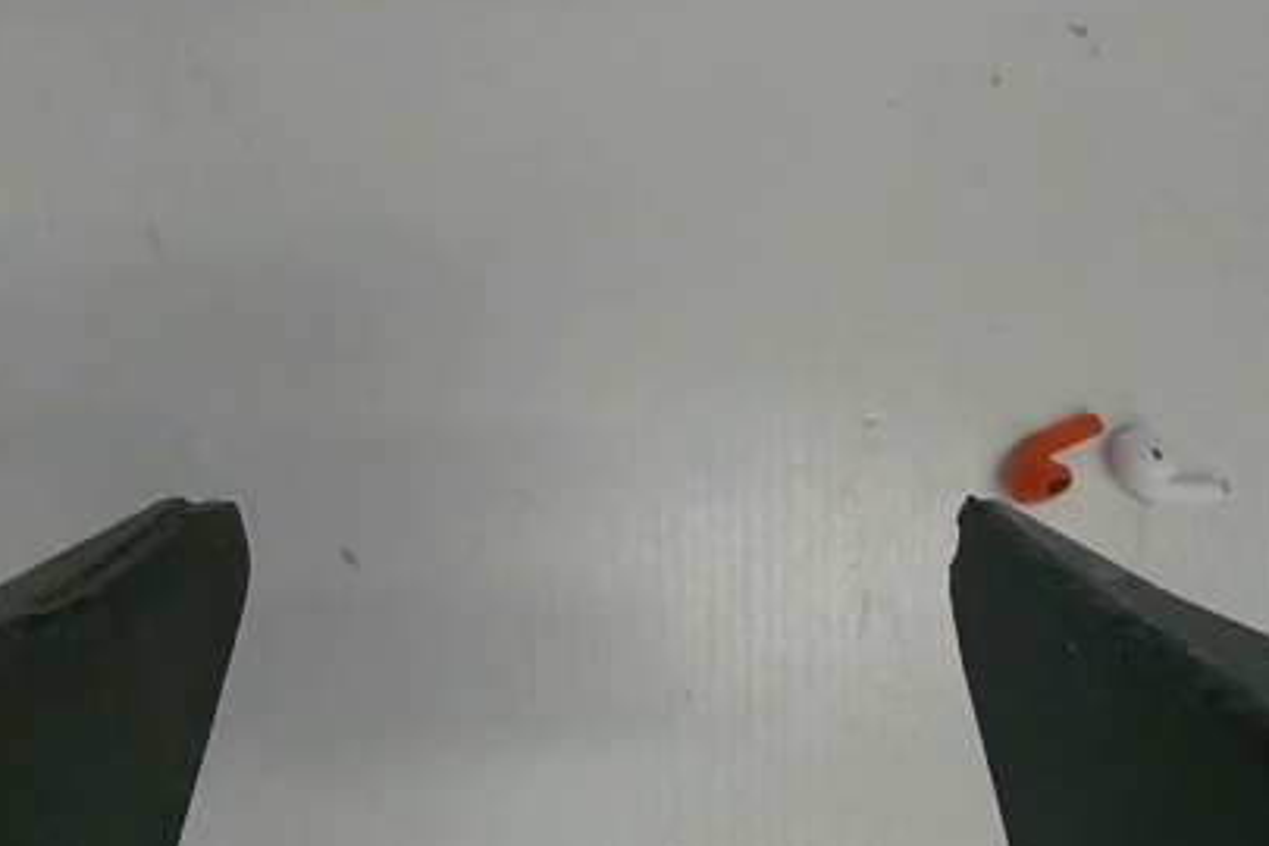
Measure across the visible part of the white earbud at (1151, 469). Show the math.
Physical size ~ 2.9 cm
Endpoints: (1110, 441), (1200, 503)
Size in the image = sqrt((1200 - 1110)**2 + (503 - 441)**2) = 109 px
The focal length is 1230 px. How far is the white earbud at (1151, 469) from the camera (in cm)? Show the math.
Depth = focal length * physical size / size in the image = 1230 * 2.9 / 109 = 32.7 cm
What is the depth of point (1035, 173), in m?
0.33
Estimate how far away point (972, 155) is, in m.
0.33
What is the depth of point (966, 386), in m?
0.32
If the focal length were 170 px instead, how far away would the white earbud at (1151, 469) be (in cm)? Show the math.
Depth = focal length * physical size / size in the image = 170 * 2.9 / 109 = 4.5 cm
